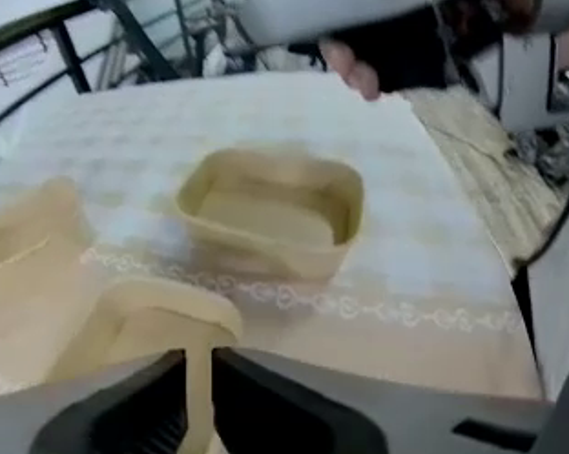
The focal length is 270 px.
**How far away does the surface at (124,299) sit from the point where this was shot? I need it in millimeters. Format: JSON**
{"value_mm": 202}

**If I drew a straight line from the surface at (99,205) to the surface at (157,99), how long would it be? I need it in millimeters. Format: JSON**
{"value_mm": 337}

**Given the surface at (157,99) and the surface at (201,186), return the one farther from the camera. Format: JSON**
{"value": "surface at (157,99)"}

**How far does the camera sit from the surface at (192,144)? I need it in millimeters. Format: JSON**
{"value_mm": 384}

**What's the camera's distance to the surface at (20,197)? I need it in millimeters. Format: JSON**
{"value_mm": 240}

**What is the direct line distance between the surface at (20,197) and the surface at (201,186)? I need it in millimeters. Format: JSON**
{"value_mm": 240}

